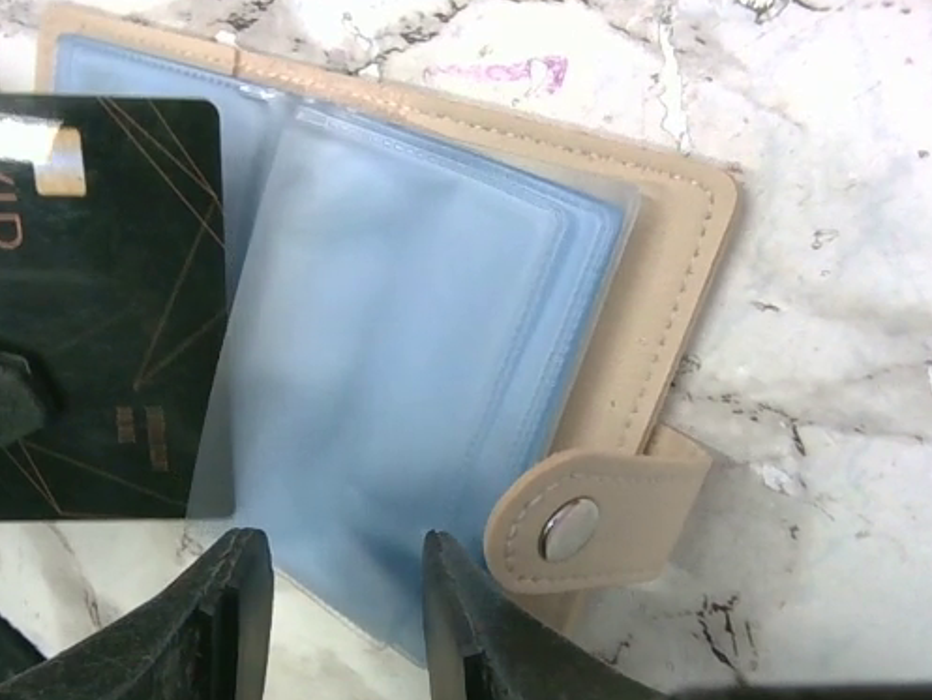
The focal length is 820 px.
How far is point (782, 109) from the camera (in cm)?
12.0
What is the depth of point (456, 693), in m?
0.092
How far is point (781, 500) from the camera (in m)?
0.131
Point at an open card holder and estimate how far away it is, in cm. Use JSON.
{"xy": [679, 235], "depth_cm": 13.1}
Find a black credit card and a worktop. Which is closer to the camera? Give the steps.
Black credit card: pixel (79, 301), depth ≈ 14.9 cm
Worktop: pixel (921, 365), depth ≈ 11.8 cm
Depths: 11.8 < 14.9
Answer: worktop
